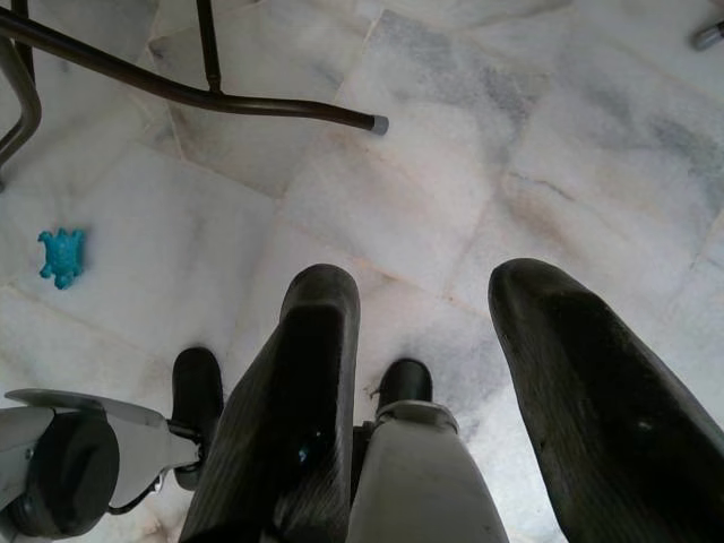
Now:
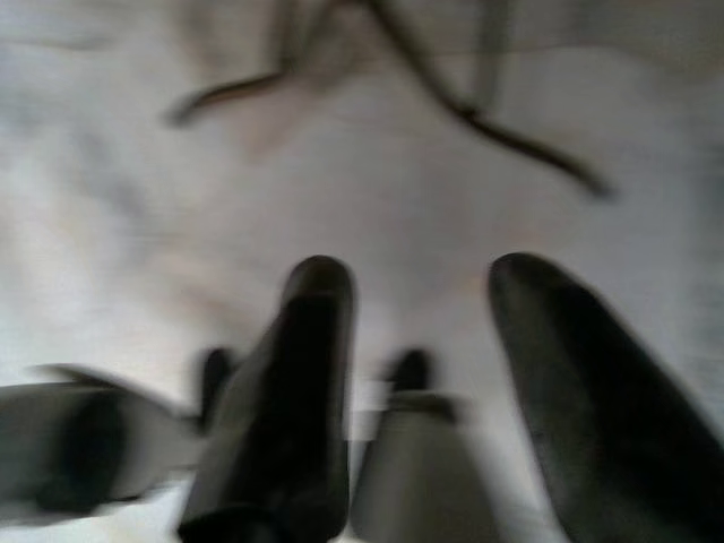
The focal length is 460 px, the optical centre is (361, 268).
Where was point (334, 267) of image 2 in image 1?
on the gripper
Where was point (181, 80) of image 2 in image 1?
hidden
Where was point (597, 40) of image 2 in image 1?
out of view
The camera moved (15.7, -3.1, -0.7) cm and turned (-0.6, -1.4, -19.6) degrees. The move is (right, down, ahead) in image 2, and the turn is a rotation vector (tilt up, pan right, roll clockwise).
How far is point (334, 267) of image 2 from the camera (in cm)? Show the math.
Match in image 1: it moves with the camera, so can't triangulate
Depth ≈ 8.7 cm
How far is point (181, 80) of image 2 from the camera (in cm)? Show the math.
Match in image 1: hidden, so can't triangulate
Depth ≈ 72.4 cm
